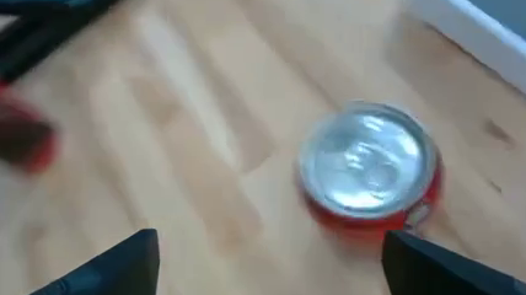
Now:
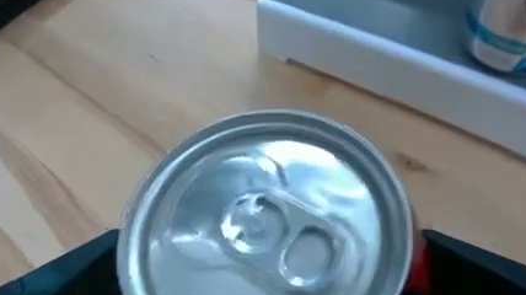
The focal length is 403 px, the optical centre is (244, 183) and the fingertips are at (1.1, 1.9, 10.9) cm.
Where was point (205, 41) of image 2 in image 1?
out of view
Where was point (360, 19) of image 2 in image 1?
[497, 6]
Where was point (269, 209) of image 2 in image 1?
[369, 152]
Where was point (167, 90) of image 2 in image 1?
[322, 29]
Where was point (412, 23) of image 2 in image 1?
out of view
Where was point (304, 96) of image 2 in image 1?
[431, 58]
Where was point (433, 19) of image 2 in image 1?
out of view
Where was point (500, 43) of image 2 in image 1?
out of view
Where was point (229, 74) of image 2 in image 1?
[374, 25]
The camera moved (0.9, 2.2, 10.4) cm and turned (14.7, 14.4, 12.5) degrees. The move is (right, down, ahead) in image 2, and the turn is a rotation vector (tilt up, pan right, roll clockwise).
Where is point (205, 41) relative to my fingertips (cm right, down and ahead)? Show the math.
Match in image 1: out of view, so can't triangulate
Depth by eye ≈ 30.0 cm
Right of the camera = (x − centre x) × depth ÷ focal length = (205 − 244) × 30.0 ÷ 403 = -2.9 cm
Down from the camera = (y − centre y) × depth ÷ focal length = (41 − 183) × 30.0 ÷ 403 = -10.6 cm
Offset = (right, down, depth) − fingertips = (-2.9, -10.6, 30.0) − (1.1, 1.9, 10.9) = (-4.0, -12.5, 19.1) cm
If I closed now, would that point be between the fingertips? no
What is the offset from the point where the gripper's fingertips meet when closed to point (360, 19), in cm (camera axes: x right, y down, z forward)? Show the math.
Match in image 1: (497, 6)
Lens distortion: small
Without the rotation = (497, 6) rotated by (-14.7, -14.4, -12.5) degrees = (334, 99)
Shift in y = 99 − 19 = 80 px
Pixels from centre = 99 − 183 = -84 px
Depth = (focal length × move down − pixels from centre × move ahead) ÷ shift = (403 × 2.2 − (-84) × 10.4) ÷ 80 = (886.6 − (-873.6)) ÷ 80 = 1760.2 ÷ 80 = 22.0 cm
Right of the camera ≈ 6.4 cm
Down from the camera ≈ -9.1 cm
Offset = (right, down, depth) − fingertips = (6.4, -9.1, 22.0) − (1.1, 1.9, 10.9) = (5.3, -11.0, 11.1) cm
If I closed now, would that point be between the fingertips? no
